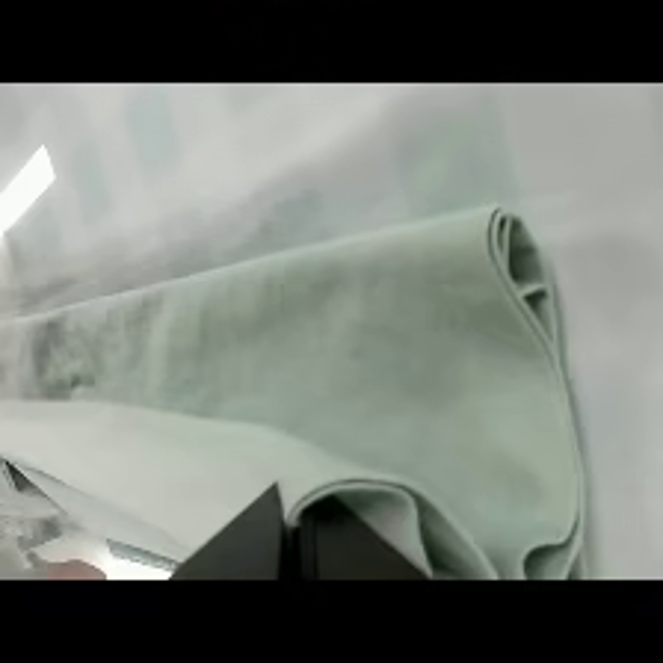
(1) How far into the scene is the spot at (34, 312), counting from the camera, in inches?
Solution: Estimated at 19.7 inches.
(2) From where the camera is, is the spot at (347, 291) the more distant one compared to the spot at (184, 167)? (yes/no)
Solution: no
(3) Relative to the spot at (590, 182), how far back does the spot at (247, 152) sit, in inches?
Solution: Something like 3.9 inches.
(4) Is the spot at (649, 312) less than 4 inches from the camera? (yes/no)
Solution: no
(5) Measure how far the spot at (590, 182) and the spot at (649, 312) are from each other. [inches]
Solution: Looks like 1.5 inches.
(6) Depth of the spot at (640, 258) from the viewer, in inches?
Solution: Depth: 7.0 inches.
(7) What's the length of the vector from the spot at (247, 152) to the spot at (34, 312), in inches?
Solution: Straight line: 11.1 inches.
